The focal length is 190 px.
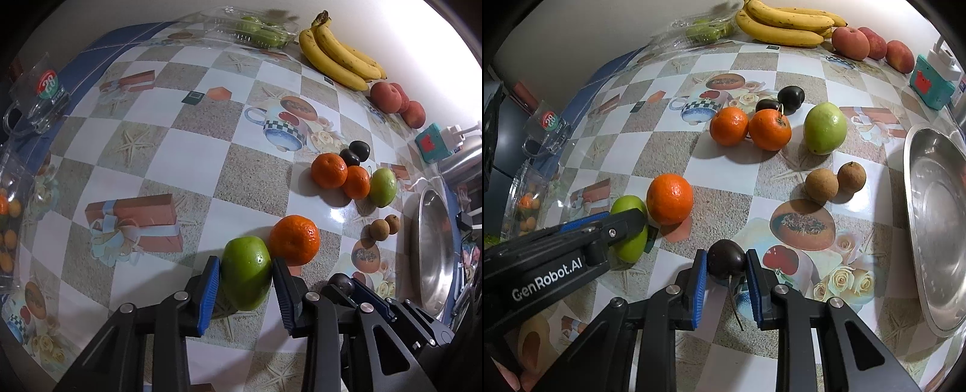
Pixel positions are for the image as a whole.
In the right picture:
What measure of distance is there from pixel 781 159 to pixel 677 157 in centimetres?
9.9

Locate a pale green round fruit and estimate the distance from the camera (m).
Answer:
(825,128), 0.118 m

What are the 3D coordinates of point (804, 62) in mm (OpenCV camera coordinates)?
(118, -213, 189)

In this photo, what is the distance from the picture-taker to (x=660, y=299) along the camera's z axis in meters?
0.067

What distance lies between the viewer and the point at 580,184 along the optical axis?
0.203m

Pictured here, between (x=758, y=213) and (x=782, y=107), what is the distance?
10.2 centimetres

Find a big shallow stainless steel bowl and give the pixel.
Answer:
(936, 223)

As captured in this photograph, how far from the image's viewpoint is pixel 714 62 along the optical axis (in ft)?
0.731

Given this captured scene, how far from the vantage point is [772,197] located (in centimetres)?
14.2

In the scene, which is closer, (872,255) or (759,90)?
(872,255)

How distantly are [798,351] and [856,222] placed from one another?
0.120 meters

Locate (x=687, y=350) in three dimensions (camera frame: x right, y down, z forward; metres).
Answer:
(-0.029, 0.116, 0.115)

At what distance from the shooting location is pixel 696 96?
7.95 inches

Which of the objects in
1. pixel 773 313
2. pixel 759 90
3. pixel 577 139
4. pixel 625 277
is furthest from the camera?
pixel 577 139

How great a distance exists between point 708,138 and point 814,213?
0.121m

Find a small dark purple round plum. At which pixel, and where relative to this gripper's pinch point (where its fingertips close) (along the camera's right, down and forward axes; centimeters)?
(726,262), offset (0.0, -0.3, -1.9)

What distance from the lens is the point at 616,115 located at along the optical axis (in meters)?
0.233

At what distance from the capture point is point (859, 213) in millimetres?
122

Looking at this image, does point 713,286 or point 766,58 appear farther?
point 766,58

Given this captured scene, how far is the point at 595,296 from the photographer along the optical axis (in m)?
0.146
